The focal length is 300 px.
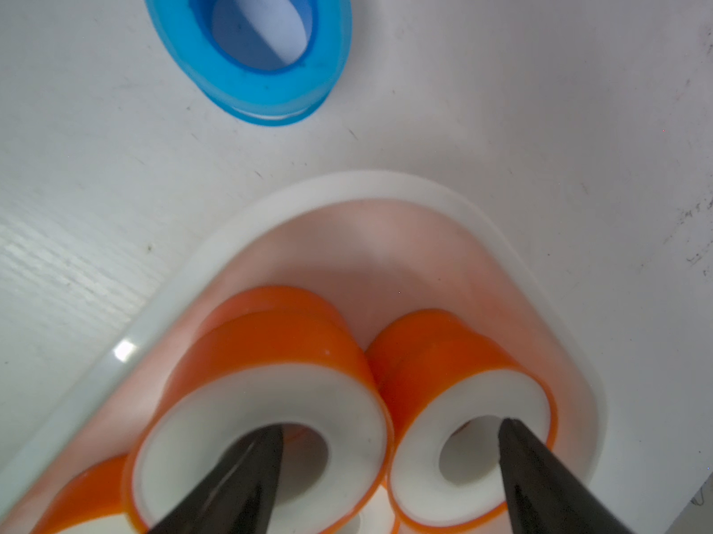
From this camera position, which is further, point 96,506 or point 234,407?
point 96,506

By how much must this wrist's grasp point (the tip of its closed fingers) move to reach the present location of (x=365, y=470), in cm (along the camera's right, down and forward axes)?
(-0.6, 1.2, 0.4)

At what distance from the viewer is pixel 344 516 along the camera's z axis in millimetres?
103

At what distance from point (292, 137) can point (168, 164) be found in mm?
44

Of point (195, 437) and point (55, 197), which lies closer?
point (195, 437)

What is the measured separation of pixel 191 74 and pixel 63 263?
0.250 feet

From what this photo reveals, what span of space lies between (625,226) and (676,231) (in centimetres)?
5.4

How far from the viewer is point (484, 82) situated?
0.428 feet

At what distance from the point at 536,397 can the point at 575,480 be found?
0.159 ft

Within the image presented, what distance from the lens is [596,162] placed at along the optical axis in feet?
0.513

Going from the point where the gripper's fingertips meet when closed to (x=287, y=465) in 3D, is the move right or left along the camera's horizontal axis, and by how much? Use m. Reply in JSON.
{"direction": "left", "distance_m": 0.032}

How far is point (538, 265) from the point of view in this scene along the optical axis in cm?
16.4

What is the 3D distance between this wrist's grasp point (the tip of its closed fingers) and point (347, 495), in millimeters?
25

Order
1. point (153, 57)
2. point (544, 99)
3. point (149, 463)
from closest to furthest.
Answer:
point (149, 463)
point (153, 57)
point (544, 99)

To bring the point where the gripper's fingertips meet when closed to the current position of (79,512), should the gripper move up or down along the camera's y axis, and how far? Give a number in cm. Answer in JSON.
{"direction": "down", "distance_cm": 2.6}

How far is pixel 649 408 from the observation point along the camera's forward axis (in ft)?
0.760

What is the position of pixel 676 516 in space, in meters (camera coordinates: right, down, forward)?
(0.356, 0.260, 0.300)

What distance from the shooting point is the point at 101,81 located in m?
0.102

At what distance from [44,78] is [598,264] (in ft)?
0.863

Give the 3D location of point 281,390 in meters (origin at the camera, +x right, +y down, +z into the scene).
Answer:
(-0.019, 0.030, 0.082)

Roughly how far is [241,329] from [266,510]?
4.8 centimetres

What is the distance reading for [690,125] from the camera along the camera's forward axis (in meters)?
0.168

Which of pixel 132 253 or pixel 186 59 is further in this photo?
pixel 132 253

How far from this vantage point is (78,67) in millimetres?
100

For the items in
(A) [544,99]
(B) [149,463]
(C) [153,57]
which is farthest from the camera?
(A) [544,99]

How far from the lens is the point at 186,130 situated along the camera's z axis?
0.362ft

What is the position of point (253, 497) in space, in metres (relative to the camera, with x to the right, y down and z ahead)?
(-0.027, 0.057, 0.082)
